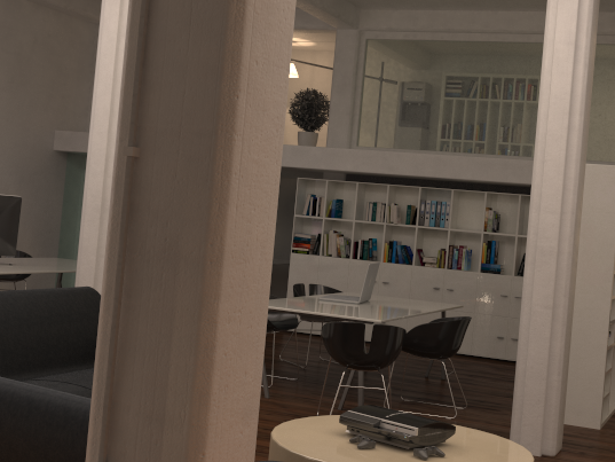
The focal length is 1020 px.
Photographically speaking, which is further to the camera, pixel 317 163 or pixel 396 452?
pixel 317 163

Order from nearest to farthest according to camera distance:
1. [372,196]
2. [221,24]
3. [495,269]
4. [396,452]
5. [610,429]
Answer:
[221,24], [396,452], [610,429], [495,269], [372,196]

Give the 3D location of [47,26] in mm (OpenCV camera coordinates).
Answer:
(-4381, -3449, 17345)

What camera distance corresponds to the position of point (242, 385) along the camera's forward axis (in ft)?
10.5

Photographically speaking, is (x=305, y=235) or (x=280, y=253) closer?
(x=305, y=235)

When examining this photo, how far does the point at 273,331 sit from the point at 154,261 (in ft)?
27.5

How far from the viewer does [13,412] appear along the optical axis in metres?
4.12

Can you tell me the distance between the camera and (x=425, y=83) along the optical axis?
1619 centimetres

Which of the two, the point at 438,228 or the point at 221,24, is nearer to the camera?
the point at 221,24

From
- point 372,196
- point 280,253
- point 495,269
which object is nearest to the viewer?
point 495,269

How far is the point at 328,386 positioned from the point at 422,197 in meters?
4.88

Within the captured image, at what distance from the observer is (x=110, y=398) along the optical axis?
10.2 ft

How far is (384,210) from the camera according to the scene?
15.8 m

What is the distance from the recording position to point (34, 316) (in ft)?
26.5

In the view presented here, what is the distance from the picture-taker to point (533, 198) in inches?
352

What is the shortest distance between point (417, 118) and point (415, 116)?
2.1 inches

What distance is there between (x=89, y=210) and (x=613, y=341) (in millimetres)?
5745

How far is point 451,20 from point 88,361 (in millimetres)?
9473

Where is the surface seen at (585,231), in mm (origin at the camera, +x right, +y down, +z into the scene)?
(2879, 1, 10366)

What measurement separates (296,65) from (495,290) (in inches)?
324

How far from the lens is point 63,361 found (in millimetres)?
8230

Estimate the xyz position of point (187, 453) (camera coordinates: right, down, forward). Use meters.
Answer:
(-0.35, 0.65, 3.02)

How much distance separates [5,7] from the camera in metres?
16.4
